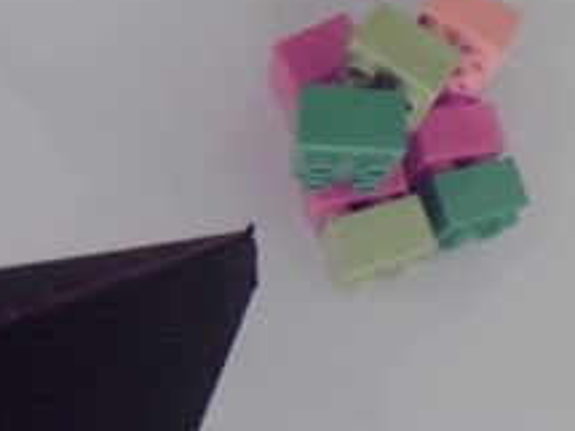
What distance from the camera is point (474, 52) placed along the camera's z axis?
186mm

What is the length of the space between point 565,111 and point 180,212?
0.556 feet

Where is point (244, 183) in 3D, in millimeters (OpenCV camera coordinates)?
(-16, -12, 231)

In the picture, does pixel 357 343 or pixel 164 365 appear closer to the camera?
pixel 164 365

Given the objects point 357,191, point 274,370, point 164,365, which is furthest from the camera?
point 274,370

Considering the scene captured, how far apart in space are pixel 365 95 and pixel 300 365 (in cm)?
10.0

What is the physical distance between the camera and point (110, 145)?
23.1 cm

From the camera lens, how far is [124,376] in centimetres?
7.4

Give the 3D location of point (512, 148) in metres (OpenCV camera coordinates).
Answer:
(0.093, -0.027, 0.240)

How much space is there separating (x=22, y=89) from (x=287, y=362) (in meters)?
0.150

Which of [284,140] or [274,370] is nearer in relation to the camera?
[274,370]

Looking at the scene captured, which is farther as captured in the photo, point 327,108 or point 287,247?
point 287,247

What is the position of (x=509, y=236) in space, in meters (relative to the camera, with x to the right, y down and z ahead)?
(0.087, 0.010, 0.231)

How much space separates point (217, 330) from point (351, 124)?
8.9 centimetres

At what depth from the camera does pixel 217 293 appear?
0.100 m

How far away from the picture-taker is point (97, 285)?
0.223 feet

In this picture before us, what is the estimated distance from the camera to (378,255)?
196mm

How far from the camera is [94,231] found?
0.731 feet

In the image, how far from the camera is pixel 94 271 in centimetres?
7.4

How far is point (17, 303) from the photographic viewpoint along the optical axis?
0.190ft

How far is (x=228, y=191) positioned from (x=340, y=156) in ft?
0.220

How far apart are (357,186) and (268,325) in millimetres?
64

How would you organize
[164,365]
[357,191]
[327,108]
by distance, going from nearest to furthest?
[164,365]
[327,108]
[357,191]
